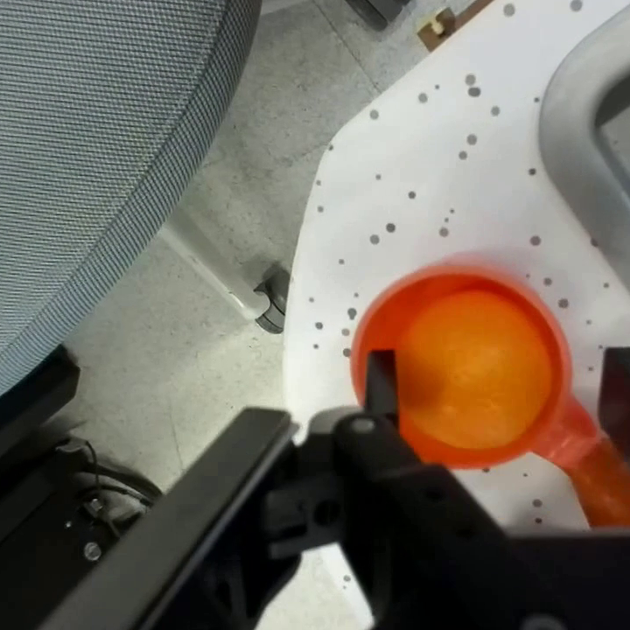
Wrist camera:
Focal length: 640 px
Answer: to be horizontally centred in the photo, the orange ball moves left.
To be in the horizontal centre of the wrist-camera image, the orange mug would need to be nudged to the left.
